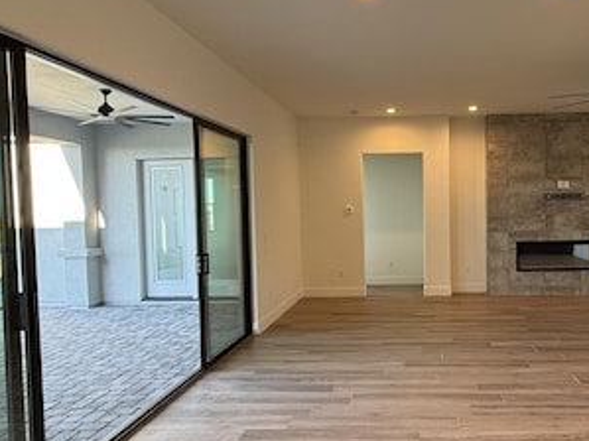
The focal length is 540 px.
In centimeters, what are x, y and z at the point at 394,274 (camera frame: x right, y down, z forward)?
(197, 103, 1002)

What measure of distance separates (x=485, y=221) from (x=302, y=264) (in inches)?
120

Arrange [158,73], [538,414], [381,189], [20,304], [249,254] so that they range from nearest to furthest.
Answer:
[20,304]
[538,414]
[158,73]
[249,254]
[381,189]

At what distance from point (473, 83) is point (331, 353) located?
3456 millimetres

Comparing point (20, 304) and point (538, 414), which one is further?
point (538, 414)

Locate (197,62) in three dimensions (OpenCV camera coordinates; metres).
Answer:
(-0.75, -1.33, 4.76)

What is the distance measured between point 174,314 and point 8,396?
5.25 meters

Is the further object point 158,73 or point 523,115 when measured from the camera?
point 523,115

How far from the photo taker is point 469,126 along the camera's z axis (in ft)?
27.7

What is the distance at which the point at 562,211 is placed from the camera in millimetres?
7931

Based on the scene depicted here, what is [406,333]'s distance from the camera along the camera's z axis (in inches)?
234

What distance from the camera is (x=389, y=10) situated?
12.6 ft

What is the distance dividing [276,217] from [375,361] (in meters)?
2.98

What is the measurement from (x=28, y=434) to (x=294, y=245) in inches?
227

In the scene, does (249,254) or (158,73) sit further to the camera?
(249,254)

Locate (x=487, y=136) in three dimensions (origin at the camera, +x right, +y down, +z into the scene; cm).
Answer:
(312, -134, 821)

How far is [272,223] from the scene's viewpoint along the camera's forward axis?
718cm

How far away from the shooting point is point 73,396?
456 cm

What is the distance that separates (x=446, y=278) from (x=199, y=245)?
186 inches

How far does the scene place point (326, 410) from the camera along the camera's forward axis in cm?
378

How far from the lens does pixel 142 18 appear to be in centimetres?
385

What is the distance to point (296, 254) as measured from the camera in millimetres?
8548

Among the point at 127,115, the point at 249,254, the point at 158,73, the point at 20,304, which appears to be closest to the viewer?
the point at 20,304
